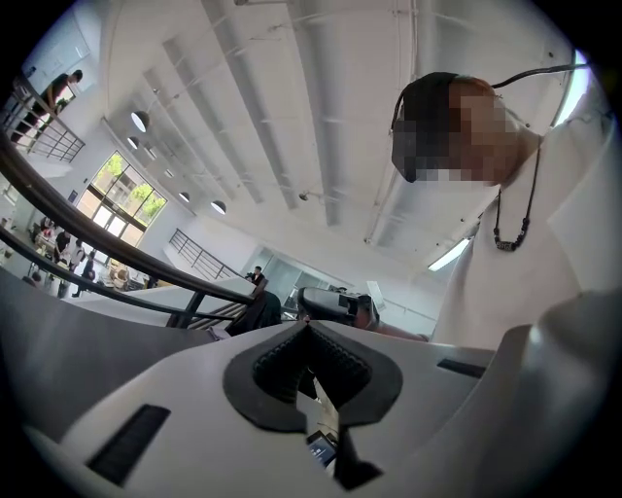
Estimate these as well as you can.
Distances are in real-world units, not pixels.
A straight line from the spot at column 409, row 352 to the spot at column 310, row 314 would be 17.9 cm long.
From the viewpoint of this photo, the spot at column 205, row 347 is 6.2 cm away.
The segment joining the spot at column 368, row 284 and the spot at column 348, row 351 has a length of 23.7 cm.
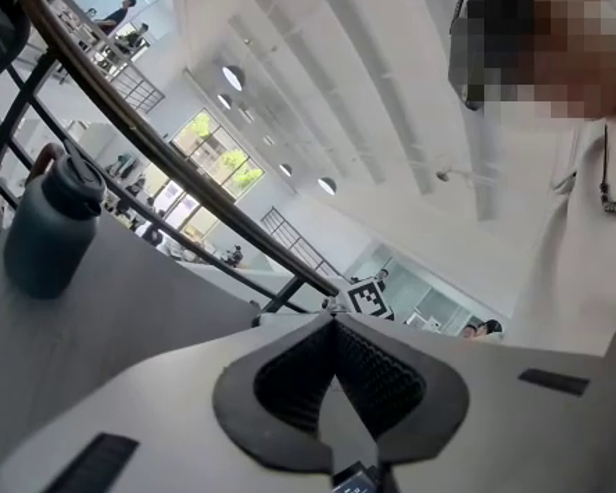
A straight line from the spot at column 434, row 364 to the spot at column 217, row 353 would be 8.2 cm long.
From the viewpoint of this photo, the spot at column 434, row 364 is 6.4 cm away.
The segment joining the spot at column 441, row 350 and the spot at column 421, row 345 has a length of 0.9 cm.
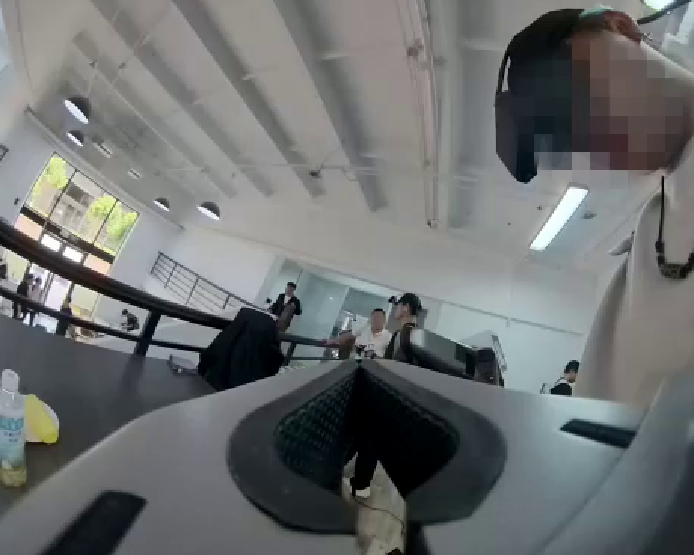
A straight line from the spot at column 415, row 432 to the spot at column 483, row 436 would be 2.8 cm long.
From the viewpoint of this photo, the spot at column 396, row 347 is 25.5 cm away.
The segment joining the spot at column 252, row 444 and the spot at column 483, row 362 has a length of 30.2 cm.
